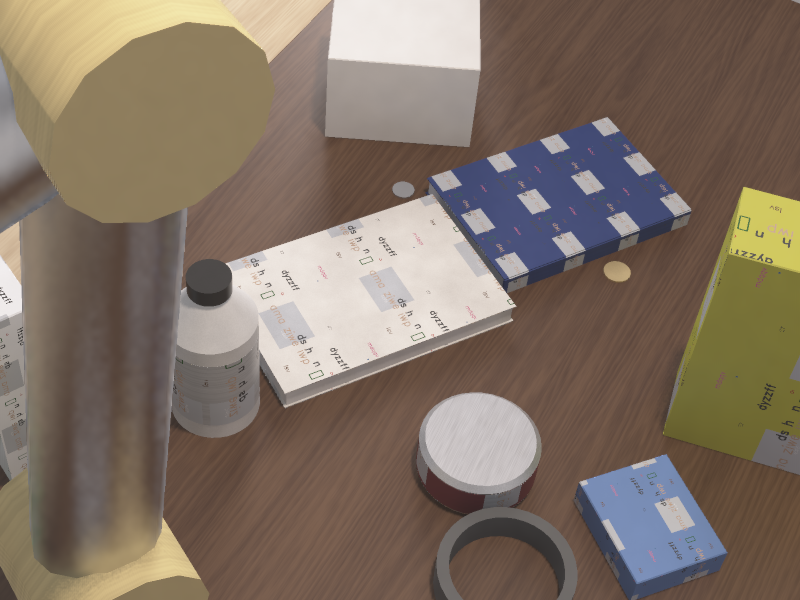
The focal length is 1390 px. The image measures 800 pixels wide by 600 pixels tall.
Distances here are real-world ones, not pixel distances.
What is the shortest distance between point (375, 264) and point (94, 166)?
0.584 m

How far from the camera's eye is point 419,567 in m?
0.928

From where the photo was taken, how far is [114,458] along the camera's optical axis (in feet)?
2.166

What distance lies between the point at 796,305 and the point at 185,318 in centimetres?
39.2

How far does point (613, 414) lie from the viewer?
1022 millimetres

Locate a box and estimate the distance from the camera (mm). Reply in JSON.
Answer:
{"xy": [649, 527], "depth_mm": 931}

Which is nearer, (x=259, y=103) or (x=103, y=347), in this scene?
(x=259, y=103)

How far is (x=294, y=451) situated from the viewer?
981mm

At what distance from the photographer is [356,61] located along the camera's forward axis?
1130 millimetres

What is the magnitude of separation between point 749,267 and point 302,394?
33.2cm

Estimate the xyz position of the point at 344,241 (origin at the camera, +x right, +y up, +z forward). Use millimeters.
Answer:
(-43, 46, 1091)

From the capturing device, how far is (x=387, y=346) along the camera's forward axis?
1026mm

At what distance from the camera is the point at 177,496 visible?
95.1cm

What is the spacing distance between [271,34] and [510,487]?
173.8 cm

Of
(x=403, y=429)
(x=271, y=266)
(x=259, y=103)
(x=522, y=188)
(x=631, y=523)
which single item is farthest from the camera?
(x=522, y=188)

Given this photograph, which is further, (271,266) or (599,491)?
(271,266)

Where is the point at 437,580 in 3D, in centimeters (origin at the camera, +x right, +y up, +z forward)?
(2.4, -18.1, 90.0)

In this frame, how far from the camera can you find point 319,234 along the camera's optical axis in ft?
3.591
